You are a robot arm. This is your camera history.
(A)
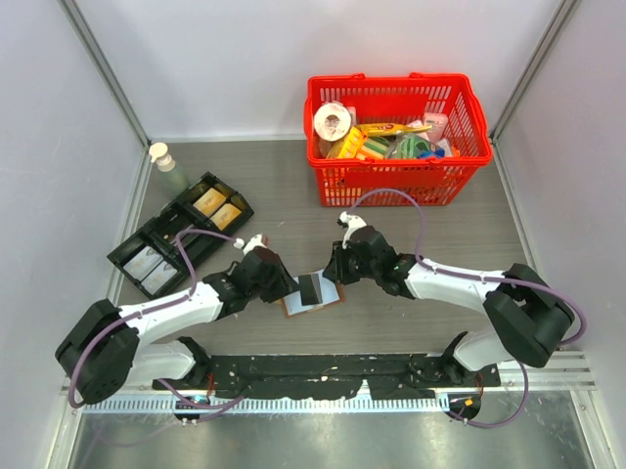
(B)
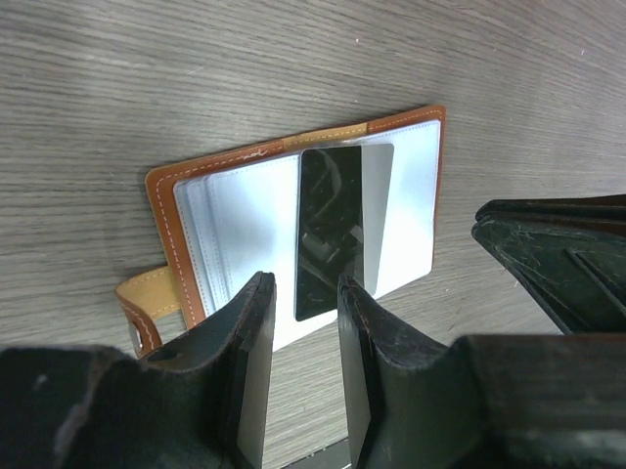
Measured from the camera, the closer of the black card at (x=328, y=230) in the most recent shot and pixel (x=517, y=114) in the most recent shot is the black card at (x=328, y=230) in the most recent shot.
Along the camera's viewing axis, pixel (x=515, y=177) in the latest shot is 286 mm out.
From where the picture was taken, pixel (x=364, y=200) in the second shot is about 190 mm away.
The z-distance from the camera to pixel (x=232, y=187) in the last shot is 152 mm.
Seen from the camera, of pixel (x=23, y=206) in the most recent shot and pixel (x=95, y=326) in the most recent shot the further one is pixel (x=95, y=326) in the most recent shot.
